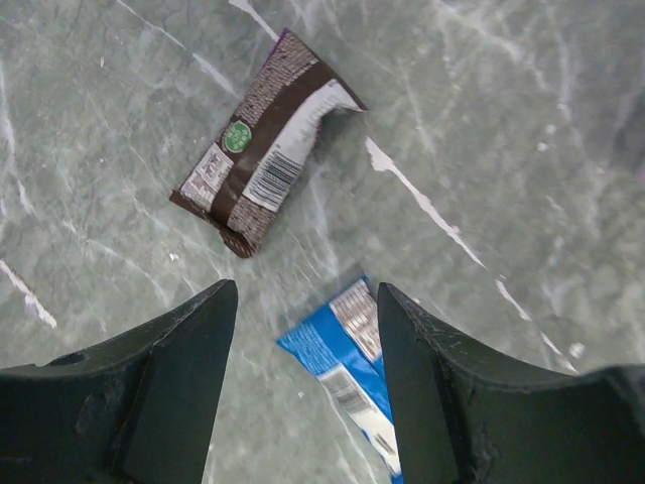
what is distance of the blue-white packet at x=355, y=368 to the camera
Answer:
The blue-white packet at x=355, y=368 lies at roughly 0.220m from the camera.
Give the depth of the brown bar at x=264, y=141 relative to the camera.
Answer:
Measured from the camera, the brown bar at x=264, y=141 is 0.206m away.
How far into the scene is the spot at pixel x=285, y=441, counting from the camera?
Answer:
The picture puts the spot at pixel x=285, y=441 at a depth of 0.251m.
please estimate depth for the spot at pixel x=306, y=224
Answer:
Looking through the camera, the spot at pixel x=306, y=224 is about 0.235m away.
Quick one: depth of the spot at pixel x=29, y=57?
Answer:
From the viewpoint of this photo, the spot at pixel x=29, y=57 is 0.235m away.
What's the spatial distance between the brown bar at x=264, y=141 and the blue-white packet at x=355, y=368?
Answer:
The estimated distance from the blue-white packet at x=355, y=368 to the brown bar at x=264, y=141 is 0.133m.
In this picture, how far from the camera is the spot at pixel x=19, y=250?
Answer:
The picture puts the spot at pixel x=19, y=250 at a depth of 0.249m.
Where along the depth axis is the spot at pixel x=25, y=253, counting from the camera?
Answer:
From the viewpoint of this photo, the spot at pixel x=25, y=253 is 0.249m away.
